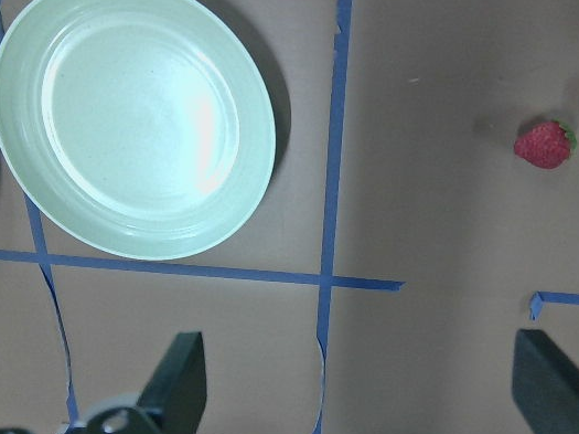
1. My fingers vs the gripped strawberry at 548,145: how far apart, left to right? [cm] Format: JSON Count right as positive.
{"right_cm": 13.1}
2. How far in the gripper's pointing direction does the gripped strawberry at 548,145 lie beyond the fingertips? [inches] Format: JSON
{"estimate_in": 7.4}
